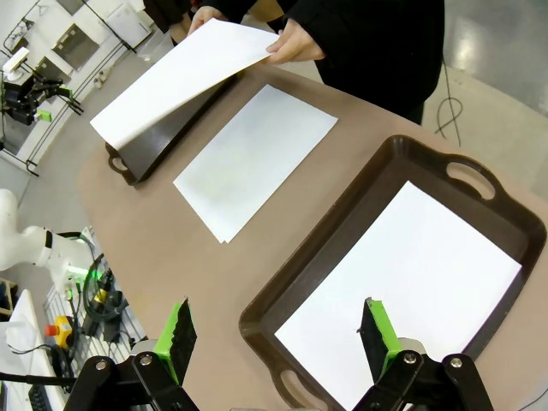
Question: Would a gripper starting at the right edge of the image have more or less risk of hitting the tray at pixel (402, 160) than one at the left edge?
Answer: more

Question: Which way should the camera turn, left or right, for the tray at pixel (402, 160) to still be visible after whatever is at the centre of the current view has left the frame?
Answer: right

